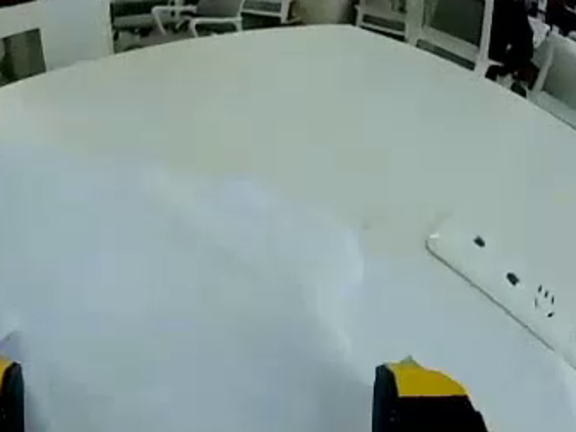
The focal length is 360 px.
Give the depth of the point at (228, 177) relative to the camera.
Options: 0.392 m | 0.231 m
0.231 m
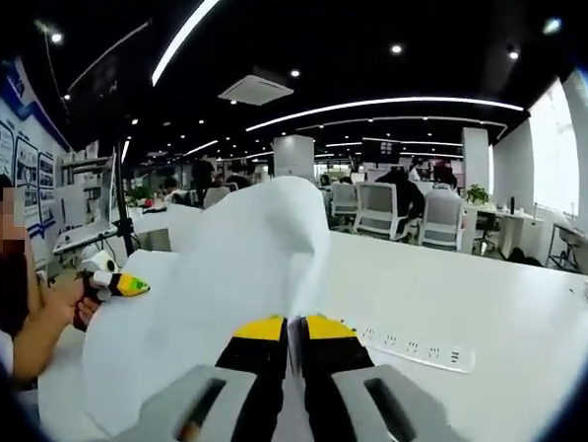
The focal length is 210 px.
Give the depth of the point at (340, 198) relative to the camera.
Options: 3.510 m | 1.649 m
3.510 m
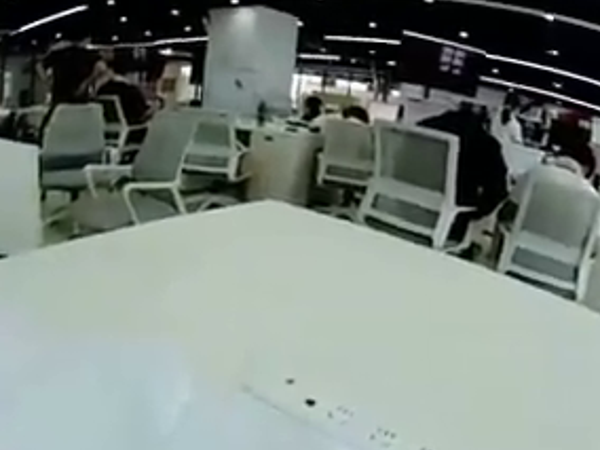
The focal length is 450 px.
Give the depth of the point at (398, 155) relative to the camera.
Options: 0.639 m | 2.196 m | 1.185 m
2.196 m
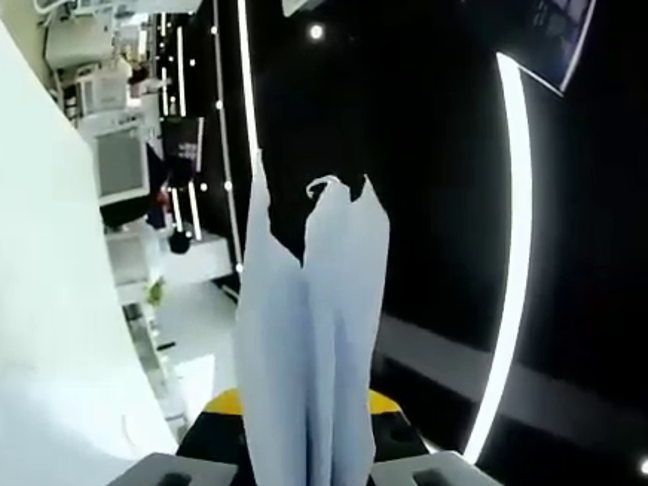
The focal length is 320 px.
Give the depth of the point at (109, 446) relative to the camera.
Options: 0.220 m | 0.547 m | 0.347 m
0.220 m
